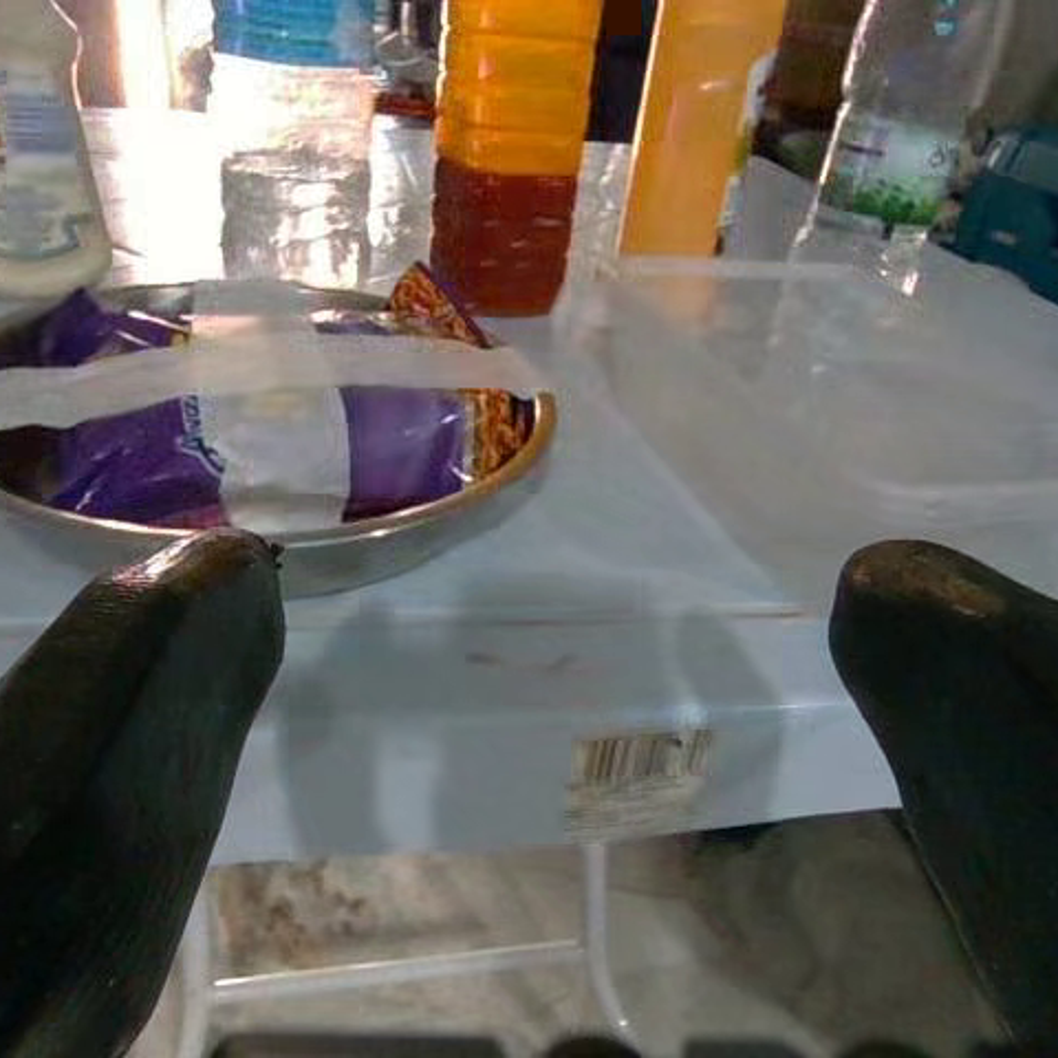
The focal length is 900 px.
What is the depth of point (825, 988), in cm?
93.0
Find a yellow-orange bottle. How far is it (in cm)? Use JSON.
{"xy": [516, 56], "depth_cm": 35.3}
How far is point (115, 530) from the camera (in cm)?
18.1
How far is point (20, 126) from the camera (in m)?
0.327
